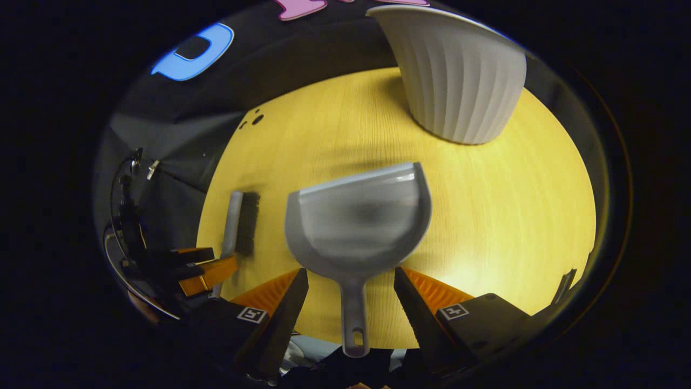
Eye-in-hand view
camera-to-dustpan seen at (359, 219) distance - 245 mm
point-to-point distance the spot at (374, 165)–the dustpan seen at (359, 219) - 104 mm
estimated depth of the spot at (398, 309) - 184 mm
camera range to the spot at (384, 312) - 189 mm
more distant of the spot at (301, 322) / the spot at (330, 92) - the spot at (330, 92)
distance camera to the spot at (374, 165) - 277 mm
the spot at (407, 78) depth - 184 mm
real distance the spot at (398, 309) to the spot at (407, 78) - 377 mm
